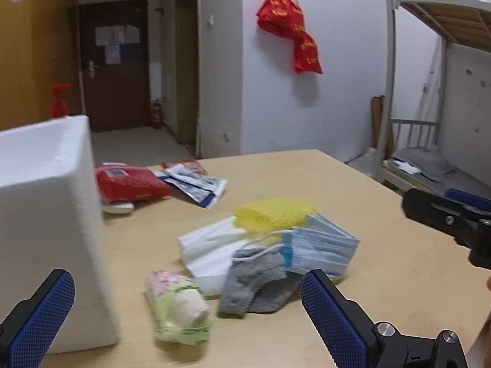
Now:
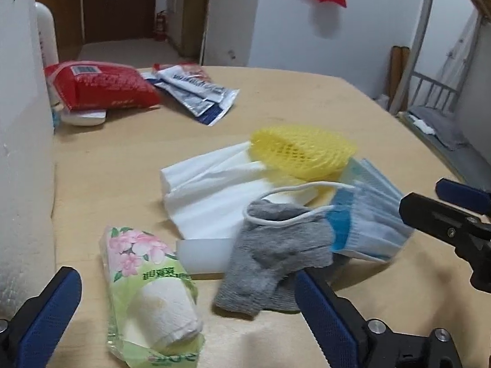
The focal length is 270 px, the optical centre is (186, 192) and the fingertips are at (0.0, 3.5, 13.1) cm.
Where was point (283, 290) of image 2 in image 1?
[259, 298]
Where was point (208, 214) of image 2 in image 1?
[210, 263]
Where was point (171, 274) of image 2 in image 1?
[191, 287]
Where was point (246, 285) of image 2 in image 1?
[235, 296]
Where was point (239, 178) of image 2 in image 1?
[229, 240]
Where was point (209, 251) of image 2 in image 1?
[212, 283]
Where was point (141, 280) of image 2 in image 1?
[173, 294]
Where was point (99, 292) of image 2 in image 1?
[146, 311]
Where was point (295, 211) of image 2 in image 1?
[259, 250]
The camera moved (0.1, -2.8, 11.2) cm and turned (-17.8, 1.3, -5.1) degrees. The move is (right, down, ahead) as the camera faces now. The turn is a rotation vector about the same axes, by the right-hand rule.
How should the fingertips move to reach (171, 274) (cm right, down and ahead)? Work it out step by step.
In image 1: (191, 287)
Lens distortion: small
Without the rotation = (191, 287) rotated by (17.8, -1.3, 5.1) degrees = (180, 199)
Shift in y = 199 - 274 = -75 px
Pixels from centre = 199 - 192 = 7 px
Depth = (focal length * move down - pixels from centre * move ahead) / shift = (270 * (-2.8) - 7 * 11.2) / (-75) = (-756 - 78.4) / (-75) = -834.4 / (-75) = 11.1 cm
Right of the camera = (x - centre x) * depth / focal length = (171 - 186) * 11.1 / 270 = -0.6 cm
Down from the camera = (y - centre y) * depth / focal length = (274 - 192) * 11.1 / 270 = 3.4 cm
Offset = (right, down, depth) - fingertips = (-0.6, 3.4, 11.1) - (0.0, 3.5, 13.1) = (-0.6, -0.1, -2.0) cm
Between the fingers? yes
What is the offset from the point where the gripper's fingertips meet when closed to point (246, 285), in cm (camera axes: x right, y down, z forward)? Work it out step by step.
In image 1: (235, 296)
Lens distortion: small
Without the rotation = (235, 296) rotated by (17.8, -1.3, 5.1) degrees = (220, 211)
Shift in y = 211 - 285 = -74 px
Pixels from centre = 211 - 192 = 19 px
Depth = (focal length * move down - pixels from centre * move ahead) / shift = (270 * (-2.8) - 19 * 11.2) / (-74) = (-756 - 212.8) / (-74) = -968.8 / (-74) = 13.1 cm
Right of the camera: about 3.1 cm
Down from the camera: about 4.8 cm
Offset = (right, down, depth) - fingertips = (3.1, 4.8, 13.1) - (0.0, 3.5, 13.1) = (3.1, 1.3, 0.0) cm
Between the fingers? maybe
